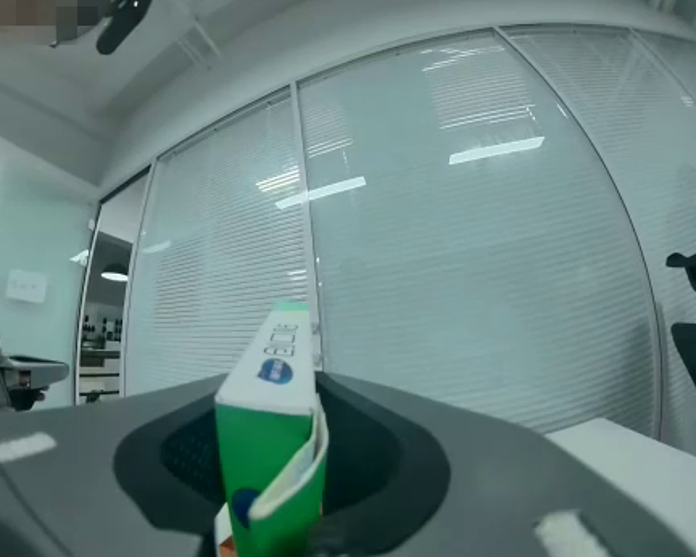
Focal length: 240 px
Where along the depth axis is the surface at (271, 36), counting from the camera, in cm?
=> 114.7
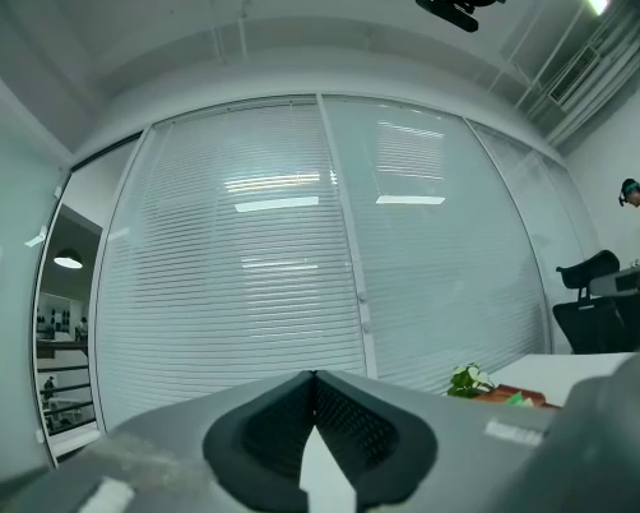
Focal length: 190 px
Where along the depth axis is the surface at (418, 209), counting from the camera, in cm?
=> 76.6
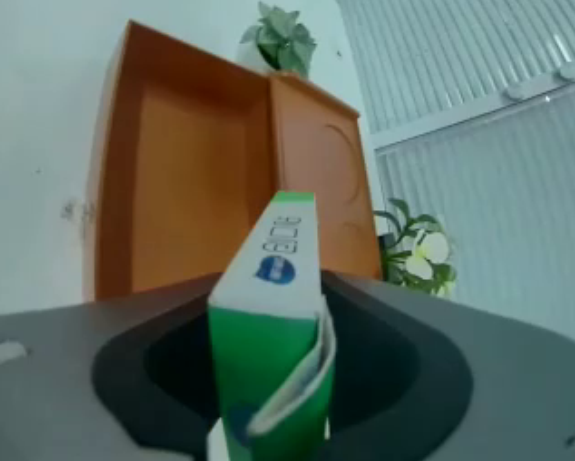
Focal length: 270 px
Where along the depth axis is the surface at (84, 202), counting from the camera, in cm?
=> 16.2
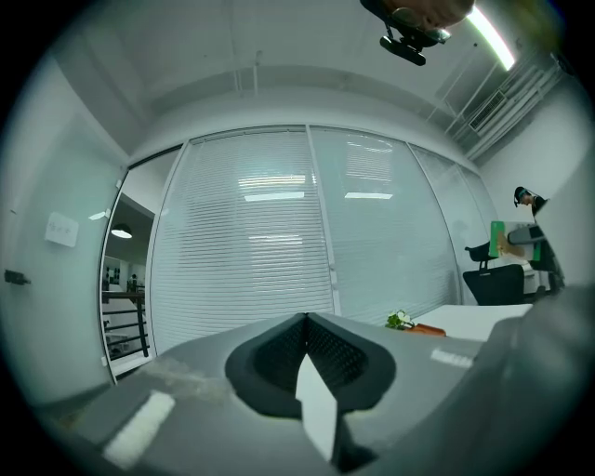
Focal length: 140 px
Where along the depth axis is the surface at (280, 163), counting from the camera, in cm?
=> 89.3
